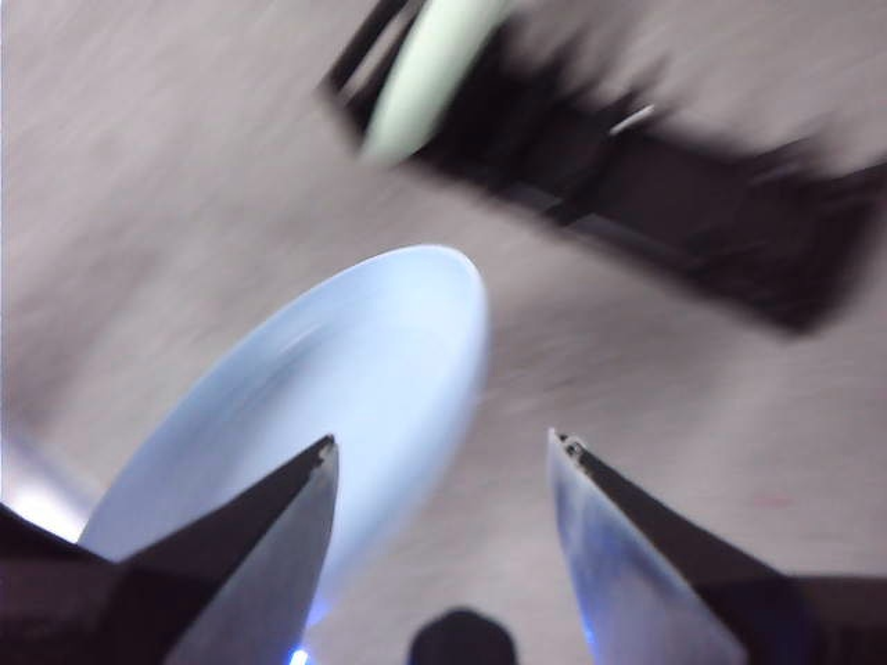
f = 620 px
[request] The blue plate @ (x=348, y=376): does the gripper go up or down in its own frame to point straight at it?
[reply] down
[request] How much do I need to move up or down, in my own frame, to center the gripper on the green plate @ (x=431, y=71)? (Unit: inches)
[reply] 3.2 inches up
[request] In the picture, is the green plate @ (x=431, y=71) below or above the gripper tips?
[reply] above
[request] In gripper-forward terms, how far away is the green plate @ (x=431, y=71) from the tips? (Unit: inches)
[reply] approx. 11.5 inches
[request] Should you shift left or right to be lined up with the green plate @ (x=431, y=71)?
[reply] left
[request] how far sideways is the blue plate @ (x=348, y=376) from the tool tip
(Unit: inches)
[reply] 2.4 inches to the left
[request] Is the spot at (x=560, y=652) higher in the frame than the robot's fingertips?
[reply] no
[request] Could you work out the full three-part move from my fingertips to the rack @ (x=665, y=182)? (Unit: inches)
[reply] 6.5 inches to the right; 0.2 inches up; 14.8 inches forward
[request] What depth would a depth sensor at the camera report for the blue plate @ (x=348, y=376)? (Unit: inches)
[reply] approx. 14.6 inches
